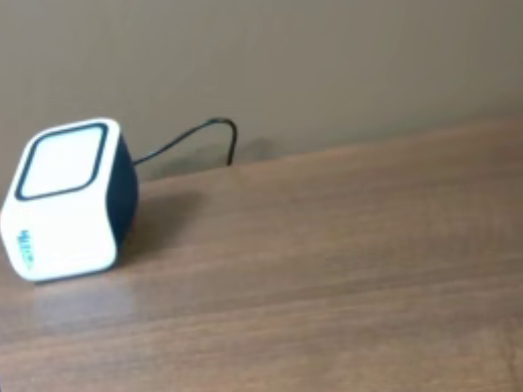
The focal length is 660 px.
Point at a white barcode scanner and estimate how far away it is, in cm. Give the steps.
Position in the image: (71, 199)
Edges: (1, 212), (136, 187)
Size in the image = √((136 - 1)² + (212 - 187)²) = 137 px
Physical size ≈ 10.9 cm
Distance from the camera = focal length · physical size / size in the image = 660 · 10.9 / 137 = 52.5 cm
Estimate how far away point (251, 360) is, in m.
0.388
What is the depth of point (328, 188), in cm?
56.3
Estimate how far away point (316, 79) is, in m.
0.631
